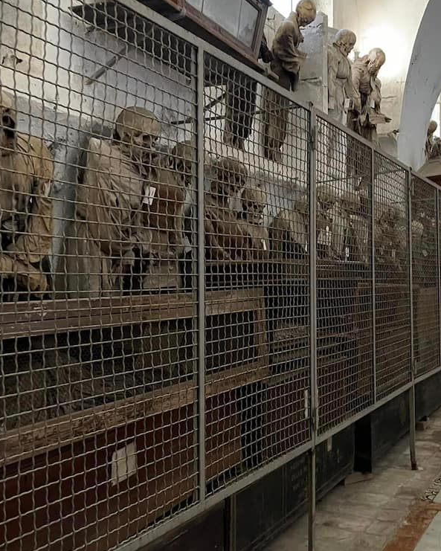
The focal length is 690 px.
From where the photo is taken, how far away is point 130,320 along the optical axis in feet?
6.82

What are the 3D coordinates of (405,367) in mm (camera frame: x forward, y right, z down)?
(4917, 1321, 658)

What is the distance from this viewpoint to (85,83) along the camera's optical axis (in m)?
1.94

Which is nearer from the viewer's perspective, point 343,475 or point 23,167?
point 23,167

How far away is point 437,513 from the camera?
161 inches

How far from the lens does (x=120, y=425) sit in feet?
7.03

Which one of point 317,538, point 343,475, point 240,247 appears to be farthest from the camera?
point 343,475

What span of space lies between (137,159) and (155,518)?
117 centimetres

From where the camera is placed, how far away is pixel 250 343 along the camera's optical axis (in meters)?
3.13

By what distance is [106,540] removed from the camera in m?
2.09

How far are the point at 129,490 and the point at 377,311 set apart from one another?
8.37 ft

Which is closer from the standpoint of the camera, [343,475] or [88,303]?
[88,303]

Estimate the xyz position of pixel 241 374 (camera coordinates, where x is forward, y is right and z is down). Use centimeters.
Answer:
(282, 9, 40)

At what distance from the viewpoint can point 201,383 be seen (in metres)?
2.38

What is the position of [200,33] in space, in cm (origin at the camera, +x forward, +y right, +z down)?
(417, -12, -146)

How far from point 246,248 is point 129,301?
2.50 ft

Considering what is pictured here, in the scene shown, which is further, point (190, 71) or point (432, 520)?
point (432, 520)

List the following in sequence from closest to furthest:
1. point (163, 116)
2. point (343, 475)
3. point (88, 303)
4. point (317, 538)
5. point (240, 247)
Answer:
point (88, 303) → point (163, 116) → point (240, 247) → point (317, 538) → point (343, 475)

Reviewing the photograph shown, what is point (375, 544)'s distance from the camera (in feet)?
11.9

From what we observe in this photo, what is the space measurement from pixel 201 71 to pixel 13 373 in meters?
1.24

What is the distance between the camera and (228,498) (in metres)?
3.13

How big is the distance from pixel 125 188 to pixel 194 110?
1.56 feet

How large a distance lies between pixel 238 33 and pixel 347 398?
8.18 ft
